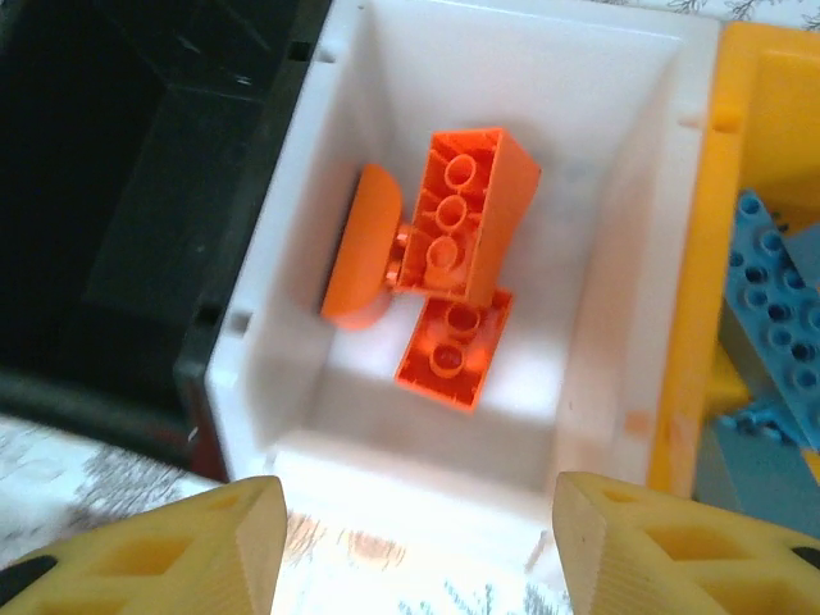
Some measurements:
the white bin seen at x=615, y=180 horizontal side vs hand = Right.
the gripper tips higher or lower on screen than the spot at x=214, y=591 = Higher.
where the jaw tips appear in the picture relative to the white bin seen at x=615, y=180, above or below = Below.
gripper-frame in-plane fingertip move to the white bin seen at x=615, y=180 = 79 millimetres to the right, 34 millimetres up.
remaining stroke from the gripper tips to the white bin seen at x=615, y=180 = 128 millimetres.
